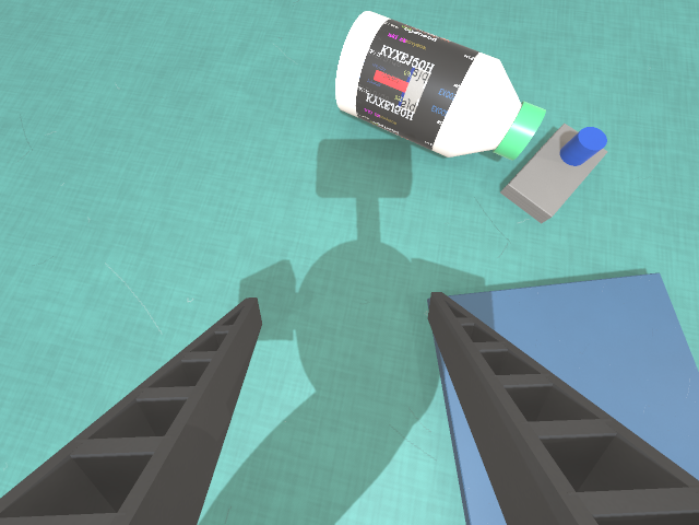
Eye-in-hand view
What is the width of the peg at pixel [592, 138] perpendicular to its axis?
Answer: roughly 1.7 centimeters
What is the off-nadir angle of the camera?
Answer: roughly 15 degrees
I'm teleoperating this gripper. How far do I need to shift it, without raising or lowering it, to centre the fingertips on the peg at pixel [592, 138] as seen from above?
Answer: roughly 18.1 centimeters
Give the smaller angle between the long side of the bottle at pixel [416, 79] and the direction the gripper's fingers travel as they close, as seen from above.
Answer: roughly 31 degrees
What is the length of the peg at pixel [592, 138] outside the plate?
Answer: roughly 1.6 centimeters
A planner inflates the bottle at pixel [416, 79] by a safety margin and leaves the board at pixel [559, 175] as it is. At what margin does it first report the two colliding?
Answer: roughly 1.0 centimeters
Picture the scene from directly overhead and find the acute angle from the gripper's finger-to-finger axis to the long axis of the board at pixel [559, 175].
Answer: roughly 44 degrees
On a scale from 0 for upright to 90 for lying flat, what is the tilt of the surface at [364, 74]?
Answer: roughly 39 degrees
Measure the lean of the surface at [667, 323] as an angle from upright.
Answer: roughly 90 degrees
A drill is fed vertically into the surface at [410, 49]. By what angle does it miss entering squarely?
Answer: roughly 11 degrees
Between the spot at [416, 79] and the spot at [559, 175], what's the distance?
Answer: roughly 11.2 centimeters
